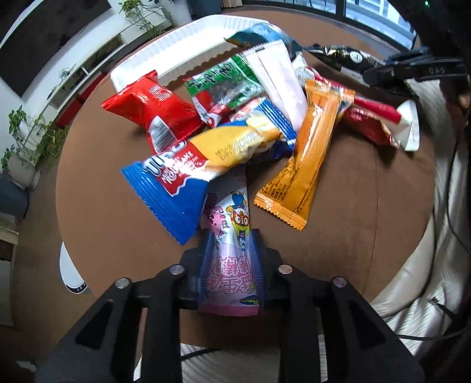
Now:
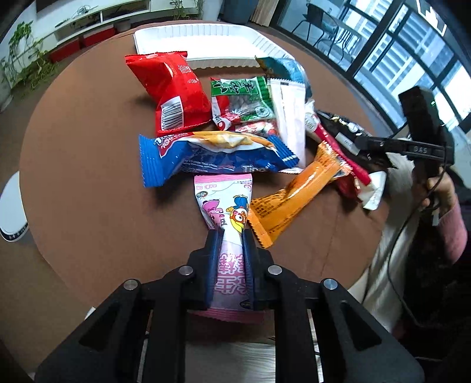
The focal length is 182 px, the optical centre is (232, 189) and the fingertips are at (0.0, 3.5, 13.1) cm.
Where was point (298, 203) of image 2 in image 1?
[310, 168]
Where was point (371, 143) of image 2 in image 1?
[381, 74]
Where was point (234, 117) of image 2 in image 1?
[221, 109]
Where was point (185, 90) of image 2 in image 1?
[161, 107]
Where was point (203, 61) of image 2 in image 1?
[178, 68]
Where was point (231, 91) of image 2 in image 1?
[207, 83]
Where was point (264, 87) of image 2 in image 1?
[243, 63]
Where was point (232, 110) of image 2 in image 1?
[218, 102]
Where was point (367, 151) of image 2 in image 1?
[379, 85]
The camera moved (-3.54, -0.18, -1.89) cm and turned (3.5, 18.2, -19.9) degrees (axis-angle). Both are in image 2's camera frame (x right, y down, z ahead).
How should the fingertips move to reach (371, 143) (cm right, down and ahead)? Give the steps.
Match in image 1: (381, 74)
Lens distortion: too large to triangulate
Depth ≈ 17.1 cm
Right of the camera ≈ 17.3 cm
Down from the camera ≈ -5.8 cm
From the fingertips = (right, down, depth) − fingertips = (17.3, -5.8, 17.1) − (0.0, 3.5, 13.1) = (17.3, -9.3, 4.0) cm
Between the fingers? no
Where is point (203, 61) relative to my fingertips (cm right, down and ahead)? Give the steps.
Match in image 1: (178, 68)
Lens distortion: too large to triangulate
Depth ≈ 20.6 cm
Right of the camera ≈ -4.1 cm
Down from the camera ≈ -17.9 cm
From the fingertips = (right, down, depth) − fingertips = (-4.1, -17.9, 20.6) − (0.0, 3.5, 13.1) = (-4.1, -21.4, 7.5) cm
Between the fingers? no
